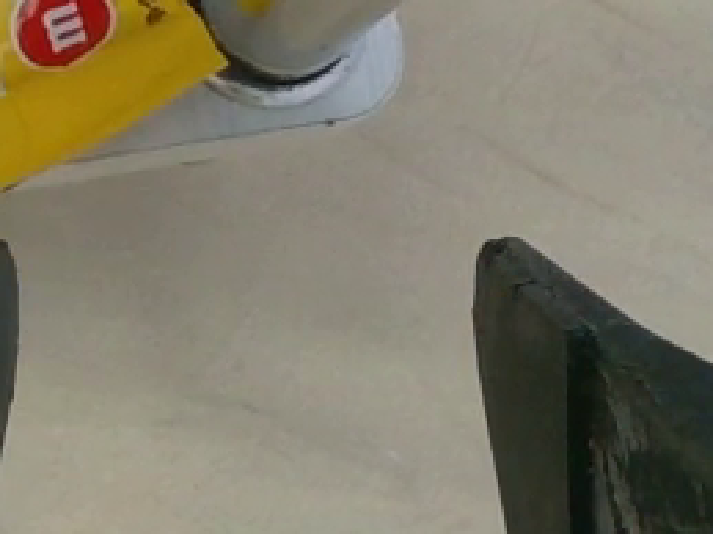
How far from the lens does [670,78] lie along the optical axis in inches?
10.93

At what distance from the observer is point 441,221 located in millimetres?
256

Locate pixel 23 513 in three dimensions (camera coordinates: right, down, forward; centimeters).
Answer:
(-6.2, 4.5, 22.3)

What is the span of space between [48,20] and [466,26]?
0.138 m

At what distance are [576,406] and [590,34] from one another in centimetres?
18.1

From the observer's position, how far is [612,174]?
0.270m

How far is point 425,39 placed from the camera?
25.9 cm

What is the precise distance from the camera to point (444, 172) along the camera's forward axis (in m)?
0.257

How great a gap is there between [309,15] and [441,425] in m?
0.122

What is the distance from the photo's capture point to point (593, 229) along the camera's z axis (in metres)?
0.267

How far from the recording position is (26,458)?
0.735 feet

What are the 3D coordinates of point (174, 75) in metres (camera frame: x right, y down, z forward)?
(-0.023, -0.024, 0.149)

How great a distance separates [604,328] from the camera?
11.3 cm

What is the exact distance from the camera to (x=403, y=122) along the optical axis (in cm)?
25.5

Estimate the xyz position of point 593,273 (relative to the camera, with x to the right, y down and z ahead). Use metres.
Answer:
(0.051, 0.001, 0.266)
